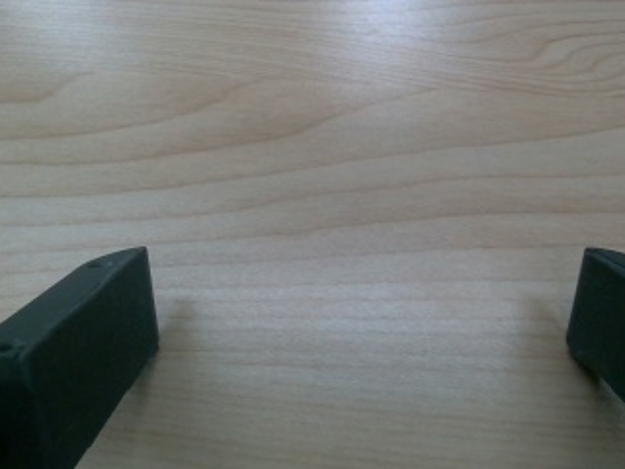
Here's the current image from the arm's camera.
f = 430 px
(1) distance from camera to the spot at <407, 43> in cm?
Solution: 13.9 centimeters.
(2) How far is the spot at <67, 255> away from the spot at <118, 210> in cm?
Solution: 1.6 centimeters.
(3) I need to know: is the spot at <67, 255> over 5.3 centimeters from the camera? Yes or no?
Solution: Yes.
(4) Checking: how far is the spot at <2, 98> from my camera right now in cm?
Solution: 13.3 centimeters.
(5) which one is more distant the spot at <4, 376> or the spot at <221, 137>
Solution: The spot at <221, 137>.
